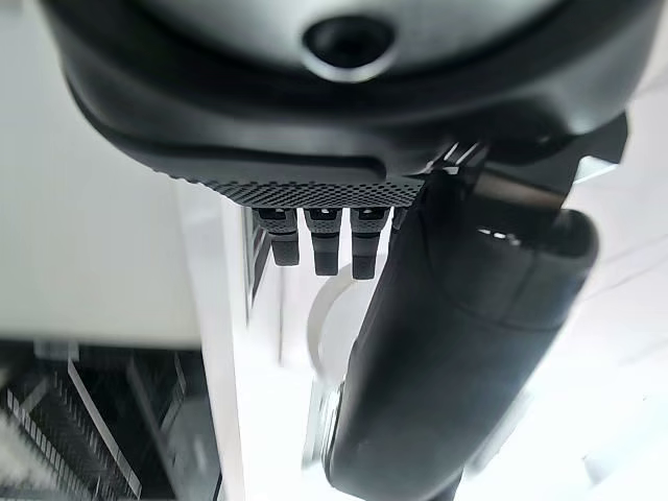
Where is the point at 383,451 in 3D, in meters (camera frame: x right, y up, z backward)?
(0.009, -0.043, -0.072)

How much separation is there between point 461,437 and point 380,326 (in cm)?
3.0

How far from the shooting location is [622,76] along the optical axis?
0.04 meters

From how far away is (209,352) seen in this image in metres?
0.39

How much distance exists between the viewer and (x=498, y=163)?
50 mm

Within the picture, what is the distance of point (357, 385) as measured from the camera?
0.228 ft

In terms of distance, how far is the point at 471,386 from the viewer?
0.195ft

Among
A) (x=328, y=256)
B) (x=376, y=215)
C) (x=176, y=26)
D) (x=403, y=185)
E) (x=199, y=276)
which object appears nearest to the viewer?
(x=176, y=26)

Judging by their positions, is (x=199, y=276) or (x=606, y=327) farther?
(x=606, y=327)

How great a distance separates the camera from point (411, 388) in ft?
0.20

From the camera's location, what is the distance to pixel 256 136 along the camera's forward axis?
0.05 meters

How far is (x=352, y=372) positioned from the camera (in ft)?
0.24

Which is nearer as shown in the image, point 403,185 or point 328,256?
point 403,185

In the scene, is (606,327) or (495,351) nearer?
(495,351)

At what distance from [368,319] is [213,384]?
0.43 metres

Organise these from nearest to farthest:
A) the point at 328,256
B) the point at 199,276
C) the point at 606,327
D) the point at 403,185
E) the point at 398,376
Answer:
the point at 398,376 < the point at 403,185 < the point at 328,256 < the point at 199,276 < the point at 606,327

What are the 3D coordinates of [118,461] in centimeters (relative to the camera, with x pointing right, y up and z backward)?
(-40.5, -35.5, -55.8)

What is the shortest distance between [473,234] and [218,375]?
433 mm

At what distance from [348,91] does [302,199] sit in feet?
0.21

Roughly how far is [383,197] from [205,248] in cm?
24.8

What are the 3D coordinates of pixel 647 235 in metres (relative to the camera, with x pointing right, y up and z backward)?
(0.801, 0.072, -0.827)

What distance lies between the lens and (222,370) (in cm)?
40.5
